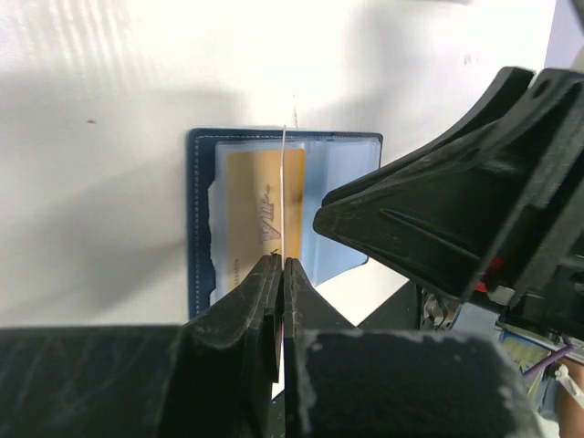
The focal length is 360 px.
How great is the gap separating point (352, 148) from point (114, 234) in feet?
0.52

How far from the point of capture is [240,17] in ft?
0.54

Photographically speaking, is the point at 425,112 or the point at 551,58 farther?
the point at 551,58

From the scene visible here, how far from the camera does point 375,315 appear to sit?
0.34 metres

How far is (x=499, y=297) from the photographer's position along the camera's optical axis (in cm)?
15.7

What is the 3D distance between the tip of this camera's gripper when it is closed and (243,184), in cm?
5.6

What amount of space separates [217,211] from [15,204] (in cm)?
8.2

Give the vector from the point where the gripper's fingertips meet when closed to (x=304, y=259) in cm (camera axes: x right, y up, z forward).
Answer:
(1.0, -0.8, 8.5)

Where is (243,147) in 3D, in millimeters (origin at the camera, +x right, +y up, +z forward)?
(-27, 38, 183)

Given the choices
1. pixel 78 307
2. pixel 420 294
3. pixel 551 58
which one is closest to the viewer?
pixel 78 307

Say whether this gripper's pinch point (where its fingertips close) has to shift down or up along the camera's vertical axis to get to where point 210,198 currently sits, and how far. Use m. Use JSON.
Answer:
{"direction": "up", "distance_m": 0.028}

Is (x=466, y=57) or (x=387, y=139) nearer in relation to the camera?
(x=387, y=139)

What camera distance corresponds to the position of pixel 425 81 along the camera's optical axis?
0.29m

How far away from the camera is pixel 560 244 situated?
0.14 m

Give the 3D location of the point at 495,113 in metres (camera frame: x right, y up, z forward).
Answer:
(0.095, 0.052, 0.168)

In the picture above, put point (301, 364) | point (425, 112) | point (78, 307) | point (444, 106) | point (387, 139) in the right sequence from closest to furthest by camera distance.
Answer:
point (301, 364) < point (78, 307) < point (387, 139) < point (425, 112) < point (444, 106)

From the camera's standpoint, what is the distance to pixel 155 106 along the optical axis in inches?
5.87

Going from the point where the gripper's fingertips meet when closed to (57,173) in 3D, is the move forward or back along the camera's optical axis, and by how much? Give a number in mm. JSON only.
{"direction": "back", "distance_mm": 19}

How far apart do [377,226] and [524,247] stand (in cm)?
6.3

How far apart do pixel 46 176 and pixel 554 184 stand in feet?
0.62

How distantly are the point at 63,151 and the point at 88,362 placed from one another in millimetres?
126

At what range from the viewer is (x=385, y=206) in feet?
0.56

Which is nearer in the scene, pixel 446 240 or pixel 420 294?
pixel 446 240

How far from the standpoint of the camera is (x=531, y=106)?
0.442 feet

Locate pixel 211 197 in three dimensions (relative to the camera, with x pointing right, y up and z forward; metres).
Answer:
(-0.042, 0.012, 0.177)

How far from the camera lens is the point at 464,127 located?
177mm
